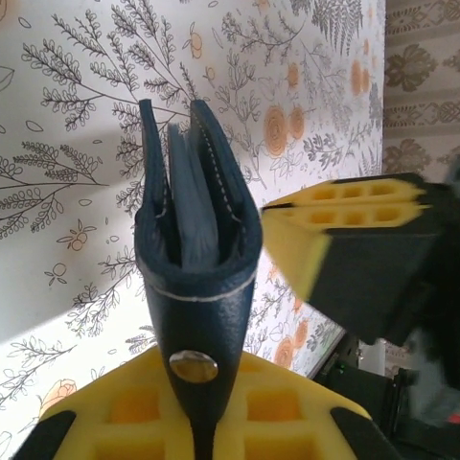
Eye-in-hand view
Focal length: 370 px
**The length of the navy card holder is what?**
7.1 cm

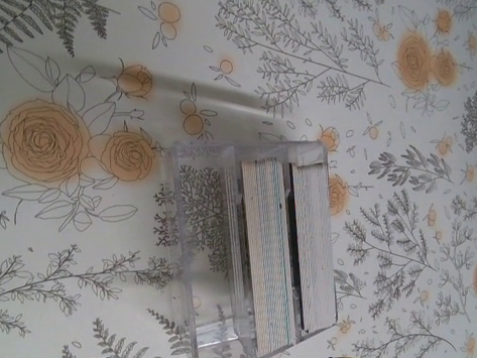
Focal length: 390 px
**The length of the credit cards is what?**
8.3 cm

